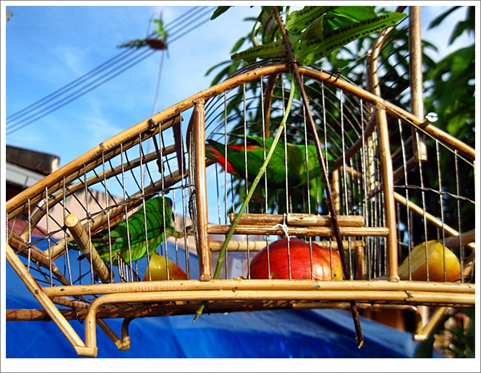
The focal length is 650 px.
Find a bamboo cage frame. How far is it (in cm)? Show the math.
Position in the image: (249, 225)
Edges: (9, 261), (474, 158)
Span in pixels = √((474 − 9)² + (261 − 158)²) = 476 px
Actual span ≈ 38.2 cm
Depth = focal length × actual span / span in pixels = 650 × 38.2 / 476 = 52.2 cm
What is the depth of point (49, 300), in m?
0.495
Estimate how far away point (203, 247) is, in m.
0.505
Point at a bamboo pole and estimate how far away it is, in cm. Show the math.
Position in the image: (260, 286)
Edges: (46, 289), (474, 286)
Span in pixels = √((474 − 46)² + (289 − 286)²) = 428 px
Actual span ≈ 32.6 cm
Depth = focal length × actual span / span in pixels = 650 × 32.6 / 428 = 49.5 cm
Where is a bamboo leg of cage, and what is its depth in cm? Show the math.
Position in the image: (258, 298)
Edges: (91, 306), (472, 295)
Span in pixels = √((472 − 91)² + (306 − 295)²) = 381 px
Actual span ≈ 28.7 cm
Depth = focal length × actual span / span in pixels = 650 × 28.7 / 381 = 49.0 cm
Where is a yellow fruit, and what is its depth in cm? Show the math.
Position in the image: (432, 262)
Edges: (399, 266), (460, 263)
Span in pixels = √((460 − 399)² + (266 − 263)²) = 61 px
Actual span ≈ 5.5 cm
Depth = focal length × actual span / span in pixels = 650 × 5.5 / 61 = 58.6 cm
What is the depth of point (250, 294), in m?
0.484
